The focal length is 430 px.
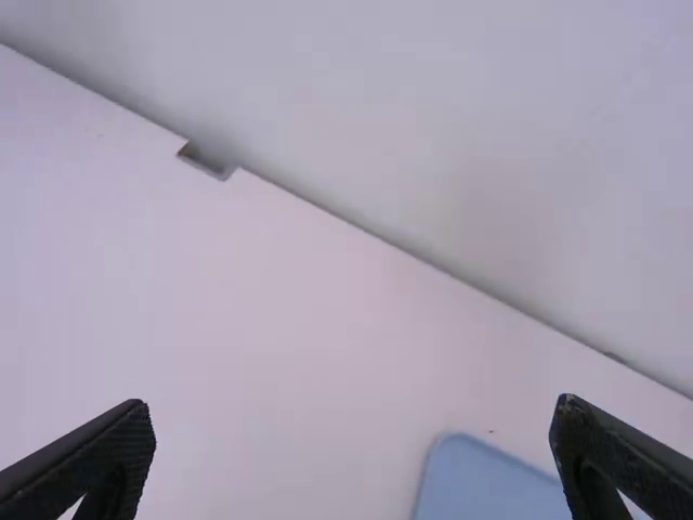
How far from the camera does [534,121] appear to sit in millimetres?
366

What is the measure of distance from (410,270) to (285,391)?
0.686ft

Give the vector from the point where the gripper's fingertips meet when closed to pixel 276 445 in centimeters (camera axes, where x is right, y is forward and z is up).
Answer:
(-6.3, 27.4, -12.3)

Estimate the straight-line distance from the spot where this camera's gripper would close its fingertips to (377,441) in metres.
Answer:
0.33

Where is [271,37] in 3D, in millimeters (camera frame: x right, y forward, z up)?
(-71, 394, 212)

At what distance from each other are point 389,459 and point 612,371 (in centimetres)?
32.8

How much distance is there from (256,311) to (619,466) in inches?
14.94

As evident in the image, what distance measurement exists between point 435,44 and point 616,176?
7.76 inches

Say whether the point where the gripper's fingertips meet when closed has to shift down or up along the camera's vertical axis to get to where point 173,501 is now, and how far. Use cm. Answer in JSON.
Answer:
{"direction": "down", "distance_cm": 14.8}

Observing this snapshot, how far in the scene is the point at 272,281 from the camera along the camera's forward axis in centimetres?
44.7

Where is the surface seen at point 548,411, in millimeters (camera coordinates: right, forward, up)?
(224, 471, -163)

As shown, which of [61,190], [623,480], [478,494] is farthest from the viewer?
[61,190]

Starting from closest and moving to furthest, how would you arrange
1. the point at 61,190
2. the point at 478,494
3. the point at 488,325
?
the point at 478,494 < the point at 61,190 < the point at 488,325

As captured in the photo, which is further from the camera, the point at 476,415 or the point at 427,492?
the point at 476,415

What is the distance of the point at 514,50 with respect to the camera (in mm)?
330

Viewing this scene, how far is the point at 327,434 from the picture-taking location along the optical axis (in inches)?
15.21

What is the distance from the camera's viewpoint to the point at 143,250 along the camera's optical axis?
419mm

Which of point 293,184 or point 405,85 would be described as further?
point 293,184

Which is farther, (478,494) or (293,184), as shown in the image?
(293,184)

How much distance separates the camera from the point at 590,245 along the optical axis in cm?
43.9

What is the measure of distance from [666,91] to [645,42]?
0.138 feet

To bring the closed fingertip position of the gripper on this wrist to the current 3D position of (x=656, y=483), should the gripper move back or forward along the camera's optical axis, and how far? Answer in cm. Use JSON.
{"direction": "back", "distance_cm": 3.2}

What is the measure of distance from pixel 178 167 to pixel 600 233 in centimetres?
45.8

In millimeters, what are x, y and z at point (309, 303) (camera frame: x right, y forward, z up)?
(-41, 447, -41)

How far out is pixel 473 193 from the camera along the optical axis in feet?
1.45

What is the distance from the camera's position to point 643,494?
6.6 centimetres

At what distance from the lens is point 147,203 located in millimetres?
447
